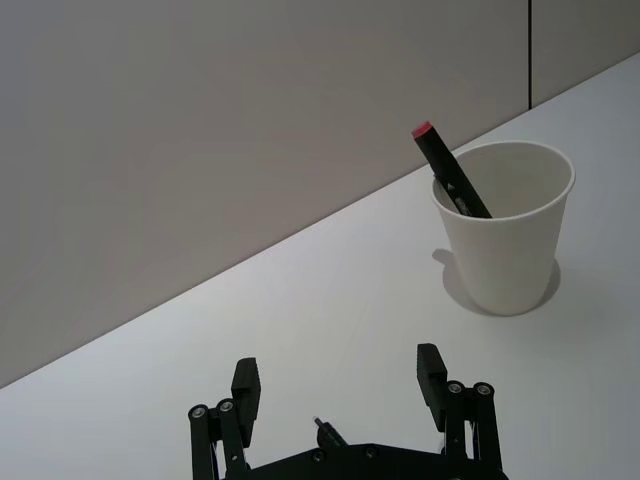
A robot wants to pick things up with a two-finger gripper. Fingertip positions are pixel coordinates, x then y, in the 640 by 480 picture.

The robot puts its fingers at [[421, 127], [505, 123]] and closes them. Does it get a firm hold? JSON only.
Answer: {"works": false, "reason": "misses"}

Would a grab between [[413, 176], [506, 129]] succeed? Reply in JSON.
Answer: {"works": true}

